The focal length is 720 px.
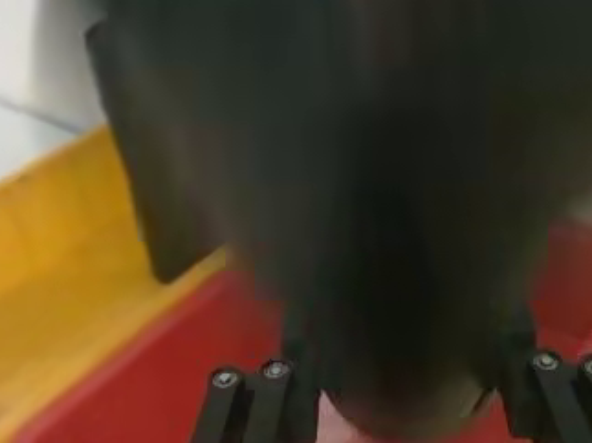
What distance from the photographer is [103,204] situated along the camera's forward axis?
48.1 centimetres

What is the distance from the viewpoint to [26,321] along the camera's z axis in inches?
17.50

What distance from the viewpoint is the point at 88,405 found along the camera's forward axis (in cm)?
30.3

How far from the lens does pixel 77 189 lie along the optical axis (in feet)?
1.521

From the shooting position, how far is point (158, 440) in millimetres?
332

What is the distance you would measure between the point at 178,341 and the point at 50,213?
167 mm

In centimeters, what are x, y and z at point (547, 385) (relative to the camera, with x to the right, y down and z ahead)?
(5.0, 3.3, 14.3)

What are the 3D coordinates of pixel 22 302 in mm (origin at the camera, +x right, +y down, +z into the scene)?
(-162, 48, 456)

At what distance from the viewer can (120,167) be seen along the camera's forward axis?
0.482 meters

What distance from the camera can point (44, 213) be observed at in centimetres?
45.2

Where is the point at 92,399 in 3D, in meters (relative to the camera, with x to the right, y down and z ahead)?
(-0.080, 0.070, 0.304)

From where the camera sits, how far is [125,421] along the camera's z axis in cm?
31.7

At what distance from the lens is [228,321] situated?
35.3 cm
